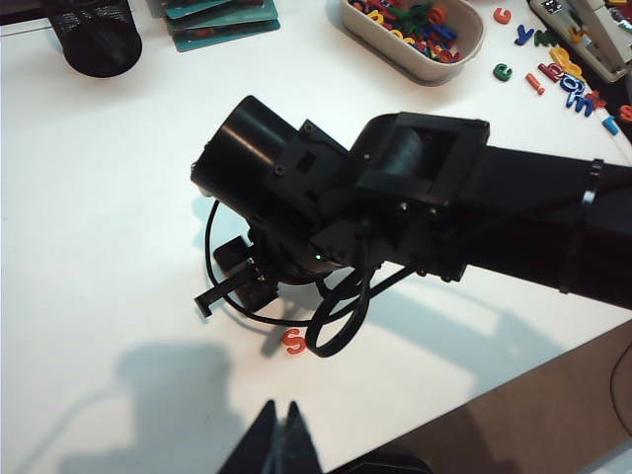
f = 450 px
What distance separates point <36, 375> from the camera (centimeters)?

38.7

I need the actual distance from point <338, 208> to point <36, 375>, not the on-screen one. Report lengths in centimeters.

33.6

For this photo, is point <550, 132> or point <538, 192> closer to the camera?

point <538, 192>

